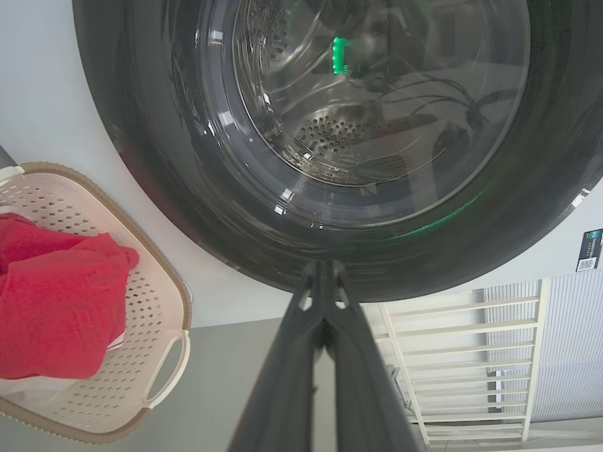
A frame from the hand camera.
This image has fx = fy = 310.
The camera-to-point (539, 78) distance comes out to 255 mm.
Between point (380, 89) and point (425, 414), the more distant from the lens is point (425, 414).
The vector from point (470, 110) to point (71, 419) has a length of 596 mm.
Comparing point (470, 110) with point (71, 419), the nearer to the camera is point (470, 110).
